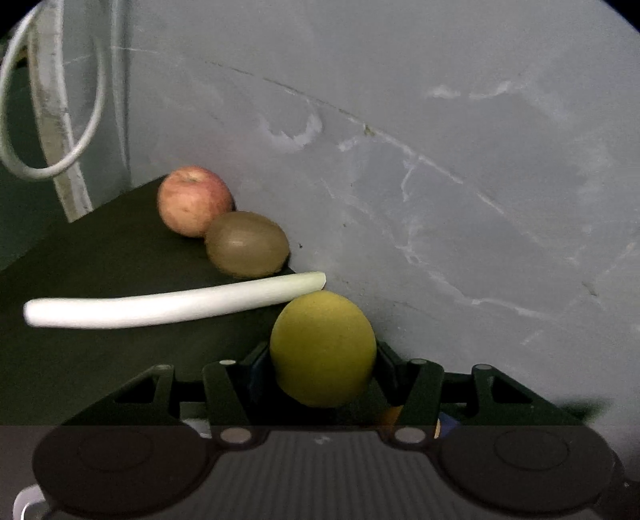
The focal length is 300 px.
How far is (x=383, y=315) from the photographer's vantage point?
219 mm

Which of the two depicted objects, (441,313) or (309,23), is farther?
(441,313)

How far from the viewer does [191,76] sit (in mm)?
204

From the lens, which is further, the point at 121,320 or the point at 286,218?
the point at 286,218

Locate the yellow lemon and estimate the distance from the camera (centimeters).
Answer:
(323, 347), 12.4 centimeters

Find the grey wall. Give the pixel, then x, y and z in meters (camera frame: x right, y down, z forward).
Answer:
(440, 160), at (0.056, -0.059, 0.132)

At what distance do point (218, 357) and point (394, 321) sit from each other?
130mm

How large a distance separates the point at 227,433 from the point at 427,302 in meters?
0.16

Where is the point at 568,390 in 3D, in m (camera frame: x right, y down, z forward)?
(0.162, 0.075, 0.141)

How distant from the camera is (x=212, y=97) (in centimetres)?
20.4

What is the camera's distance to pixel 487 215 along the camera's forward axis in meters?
0.13

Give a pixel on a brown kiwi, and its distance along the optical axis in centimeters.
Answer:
(247,245), 20.6 centimeters

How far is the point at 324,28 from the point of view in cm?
12.1

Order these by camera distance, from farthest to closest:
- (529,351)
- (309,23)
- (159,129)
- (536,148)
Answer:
(159,129) → (529,351) → (309,23) → (536,148)

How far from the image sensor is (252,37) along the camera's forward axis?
5.80 inches

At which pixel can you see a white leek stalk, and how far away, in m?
(168, 305), 0.183 m

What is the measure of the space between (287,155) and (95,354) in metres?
0.20

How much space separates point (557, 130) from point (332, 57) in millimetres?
120

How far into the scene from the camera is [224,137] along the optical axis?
0.730 feet

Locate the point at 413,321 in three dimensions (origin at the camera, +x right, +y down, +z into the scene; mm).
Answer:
(61, 30, 204)

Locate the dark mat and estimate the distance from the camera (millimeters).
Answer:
[100, 248], 217 millimeters

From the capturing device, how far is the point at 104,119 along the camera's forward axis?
0.34 meters

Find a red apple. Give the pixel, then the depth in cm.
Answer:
(193, 201), 21.5 cm
